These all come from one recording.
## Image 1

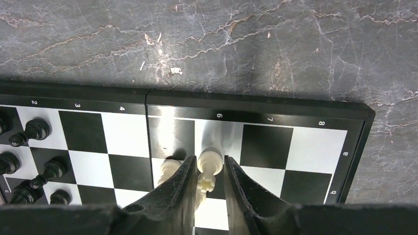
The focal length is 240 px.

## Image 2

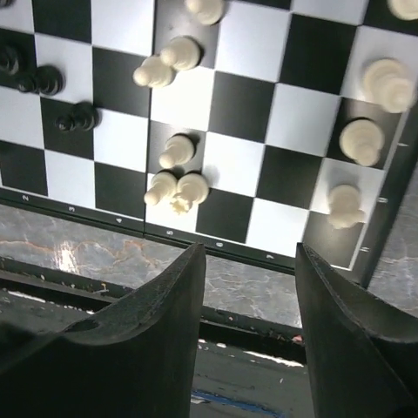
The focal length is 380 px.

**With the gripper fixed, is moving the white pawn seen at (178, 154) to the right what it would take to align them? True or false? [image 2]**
True.

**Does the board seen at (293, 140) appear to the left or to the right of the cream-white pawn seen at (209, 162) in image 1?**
right

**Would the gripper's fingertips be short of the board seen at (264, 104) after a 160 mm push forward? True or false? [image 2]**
False.

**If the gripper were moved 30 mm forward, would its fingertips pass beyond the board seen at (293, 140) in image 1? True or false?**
True.

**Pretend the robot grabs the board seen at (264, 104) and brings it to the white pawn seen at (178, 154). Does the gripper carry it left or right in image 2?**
left

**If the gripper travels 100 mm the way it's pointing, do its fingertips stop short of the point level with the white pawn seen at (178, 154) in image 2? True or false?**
False.

